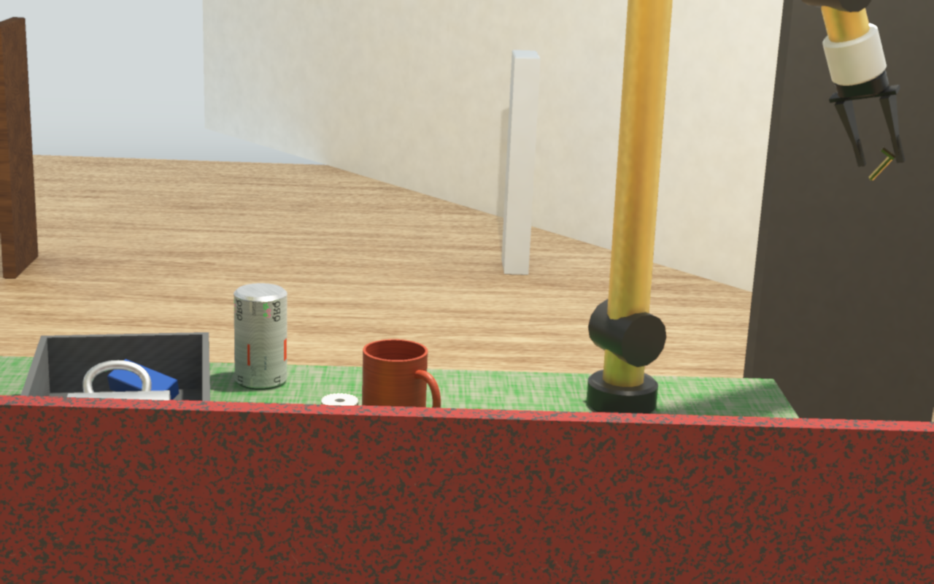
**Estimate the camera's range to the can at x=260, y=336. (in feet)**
5.6 ft, roughly.

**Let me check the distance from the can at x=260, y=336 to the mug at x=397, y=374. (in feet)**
Roughly 0.8 ft.

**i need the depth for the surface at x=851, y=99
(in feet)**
About 5.8 ft.

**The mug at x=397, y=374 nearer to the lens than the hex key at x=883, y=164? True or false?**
True.

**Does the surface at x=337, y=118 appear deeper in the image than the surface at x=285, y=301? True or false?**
True.

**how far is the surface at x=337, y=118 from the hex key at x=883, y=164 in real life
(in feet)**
It comes to 14.5 ft.

